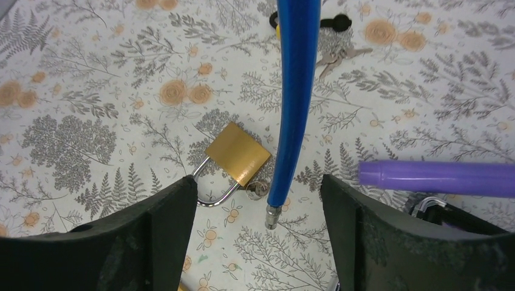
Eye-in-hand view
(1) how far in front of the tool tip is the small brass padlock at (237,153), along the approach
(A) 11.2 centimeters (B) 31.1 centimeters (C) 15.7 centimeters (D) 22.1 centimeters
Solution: A
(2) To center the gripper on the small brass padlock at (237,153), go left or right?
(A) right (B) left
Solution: B
